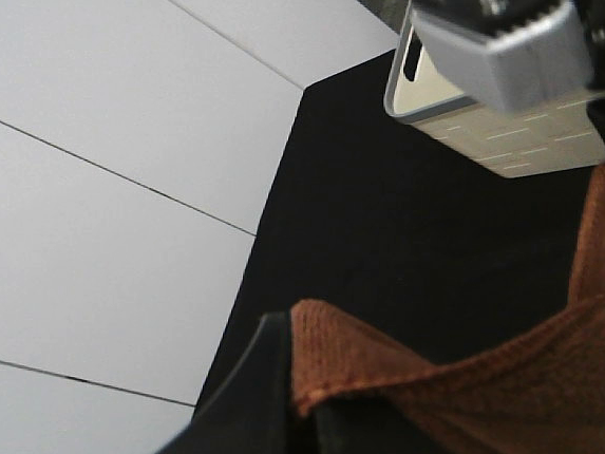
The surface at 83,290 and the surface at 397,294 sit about fifty-nine centimetres from each other.
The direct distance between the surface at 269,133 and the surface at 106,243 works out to forty-seven centimetres.
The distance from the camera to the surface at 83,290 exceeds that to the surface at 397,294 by nineteen centimetres.
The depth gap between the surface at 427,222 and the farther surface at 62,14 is sixteen centimetres.
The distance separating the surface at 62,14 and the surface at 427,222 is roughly seventy-seven centimetres.
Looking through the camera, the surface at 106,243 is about one hundred one centimetres away.
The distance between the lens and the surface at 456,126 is sixty-three centimetres.
